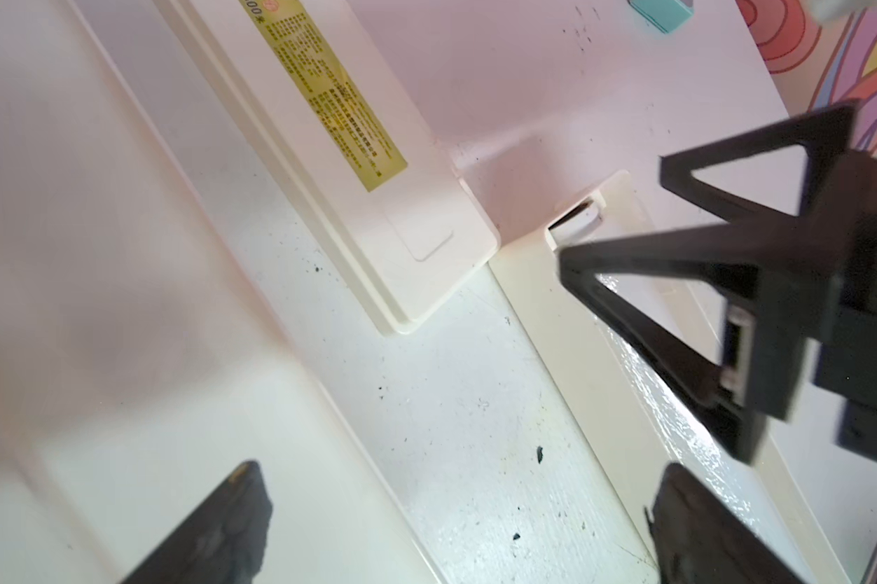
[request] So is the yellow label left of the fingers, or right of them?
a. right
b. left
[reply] b. left
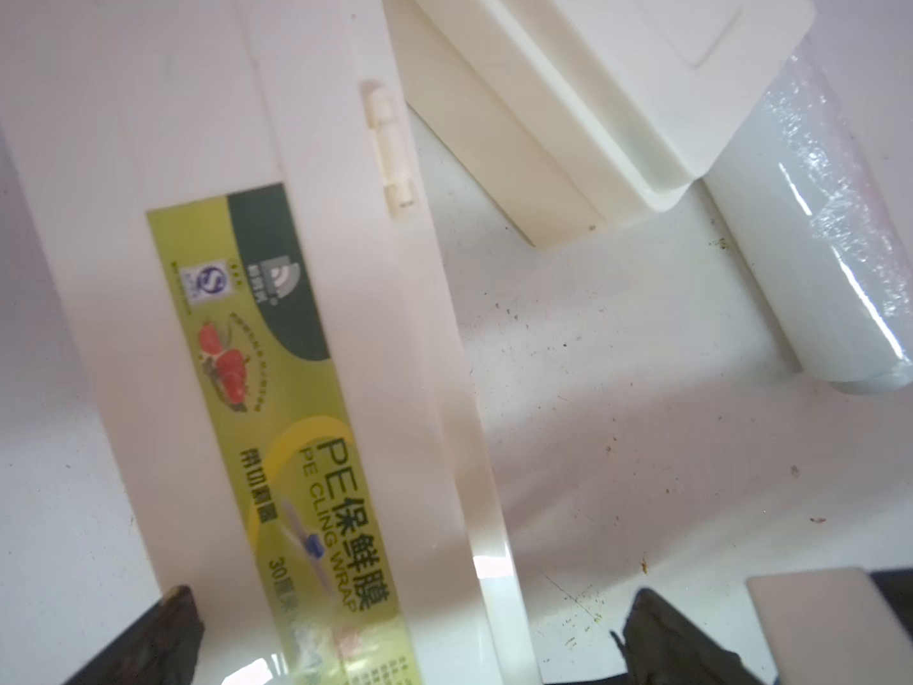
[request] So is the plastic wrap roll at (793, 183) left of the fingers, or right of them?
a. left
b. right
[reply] b. right
